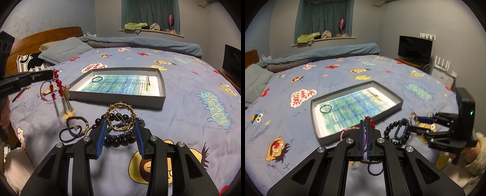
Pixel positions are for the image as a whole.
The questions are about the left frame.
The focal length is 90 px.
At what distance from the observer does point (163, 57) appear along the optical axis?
0.642 metres

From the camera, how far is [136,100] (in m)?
0.203

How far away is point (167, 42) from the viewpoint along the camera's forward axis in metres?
0.906

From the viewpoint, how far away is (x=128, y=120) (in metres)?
0.174

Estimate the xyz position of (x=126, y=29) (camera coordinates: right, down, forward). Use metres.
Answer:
(0.192, -1.724, 1.834)

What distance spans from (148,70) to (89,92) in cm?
24.0

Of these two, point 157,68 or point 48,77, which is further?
point 157,68

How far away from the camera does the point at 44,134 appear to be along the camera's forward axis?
0.171 meters

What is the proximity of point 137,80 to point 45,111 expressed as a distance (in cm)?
33.8

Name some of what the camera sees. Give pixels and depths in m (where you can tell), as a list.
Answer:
- black hair tie (66, 136)
- gold ring brooch (121, 116)
- wooden headboard (45, 36)
- folded blanket (135, 42): 1.034 m
- purple bead bracelet (75, 127)
- grey tray (163, 96)

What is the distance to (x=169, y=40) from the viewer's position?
0.935 m

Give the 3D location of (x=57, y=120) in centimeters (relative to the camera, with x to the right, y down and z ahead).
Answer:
(-16.6, 5.9, 20.6)

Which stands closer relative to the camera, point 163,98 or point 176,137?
point 176,137

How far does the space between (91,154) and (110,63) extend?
1.811 ft

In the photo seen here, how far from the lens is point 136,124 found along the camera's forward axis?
10.5 cm

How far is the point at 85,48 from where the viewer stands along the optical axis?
1.073 metres

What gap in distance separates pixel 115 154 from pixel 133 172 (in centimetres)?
4.5

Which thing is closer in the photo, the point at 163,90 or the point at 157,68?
the point at 163,90
